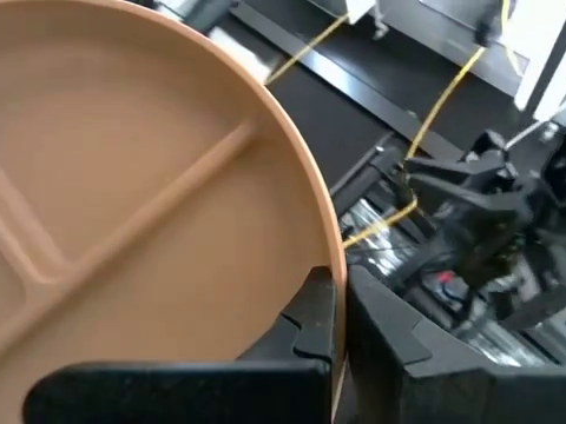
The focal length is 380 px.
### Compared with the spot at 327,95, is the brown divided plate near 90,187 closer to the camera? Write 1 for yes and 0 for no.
1

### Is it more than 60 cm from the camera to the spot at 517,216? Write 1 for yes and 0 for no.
0

